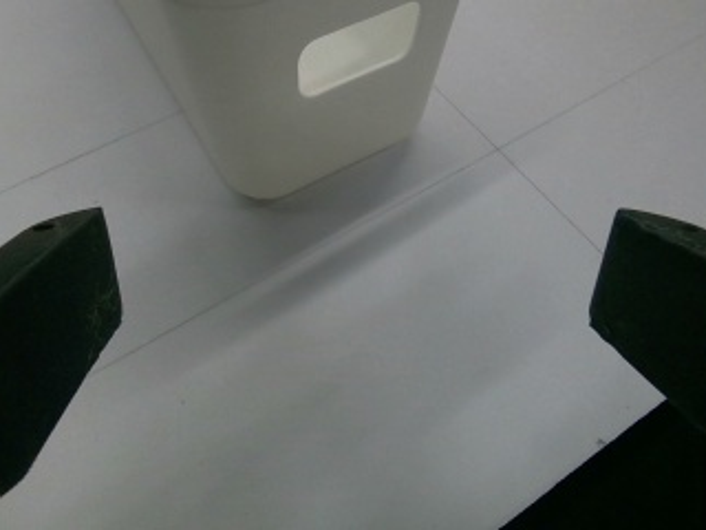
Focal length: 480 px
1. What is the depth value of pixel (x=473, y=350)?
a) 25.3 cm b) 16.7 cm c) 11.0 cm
b
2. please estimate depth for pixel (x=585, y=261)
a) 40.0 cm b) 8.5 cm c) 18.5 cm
c
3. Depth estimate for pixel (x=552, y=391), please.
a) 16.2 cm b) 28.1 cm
a
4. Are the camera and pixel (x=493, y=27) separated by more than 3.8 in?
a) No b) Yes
b
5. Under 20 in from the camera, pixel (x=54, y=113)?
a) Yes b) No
a
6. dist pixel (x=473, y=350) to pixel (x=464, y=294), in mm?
21 mm.
